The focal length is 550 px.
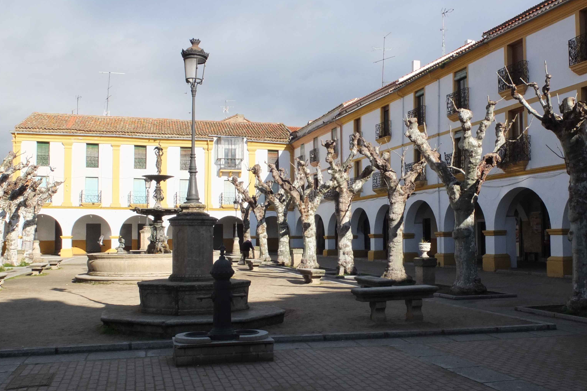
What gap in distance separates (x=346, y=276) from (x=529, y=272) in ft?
22.7

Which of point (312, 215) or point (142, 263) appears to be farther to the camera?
point (312, 215)

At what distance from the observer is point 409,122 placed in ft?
49.4

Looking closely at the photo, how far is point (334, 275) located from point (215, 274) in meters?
13.8

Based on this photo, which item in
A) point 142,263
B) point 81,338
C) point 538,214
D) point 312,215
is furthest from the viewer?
point 538,214

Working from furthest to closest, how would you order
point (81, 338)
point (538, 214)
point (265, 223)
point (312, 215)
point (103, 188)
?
1. point (103, 188)
2. point (265, 223)
3. point (538, 214)
4. point (312, 215)
5. point (81, 338)

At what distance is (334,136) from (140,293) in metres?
27.8

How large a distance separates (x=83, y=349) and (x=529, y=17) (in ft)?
61.2

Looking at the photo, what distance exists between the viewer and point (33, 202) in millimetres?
29755

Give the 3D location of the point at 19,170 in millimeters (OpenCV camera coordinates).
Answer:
(-12917, -1170, 26606)

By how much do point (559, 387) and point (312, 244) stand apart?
52.4 feet

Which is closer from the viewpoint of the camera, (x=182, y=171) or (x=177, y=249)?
(x=177, y=249)

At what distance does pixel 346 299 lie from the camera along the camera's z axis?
12.9m

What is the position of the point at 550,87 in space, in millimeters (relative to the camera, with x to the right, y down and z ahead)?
(8846, -3720, 18940)

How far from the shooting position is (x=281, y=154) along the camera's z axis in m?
45.1

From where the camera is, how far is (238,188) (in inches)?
1245

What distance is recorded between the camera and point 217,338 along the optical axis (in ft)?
21.1

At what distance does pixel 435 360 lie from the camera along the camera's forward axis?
6615 millimetres

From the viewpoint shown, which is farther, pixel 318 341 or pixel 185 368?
pixel 318 341

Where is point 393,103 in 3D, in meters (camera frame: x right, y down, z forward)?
(5.24, -4.77, 28.93)

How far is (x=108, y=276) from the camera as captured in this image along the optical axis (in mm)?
17634

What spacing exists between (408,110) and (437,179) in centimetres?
424

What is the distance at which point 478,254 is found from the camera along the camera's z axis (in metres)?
28.5
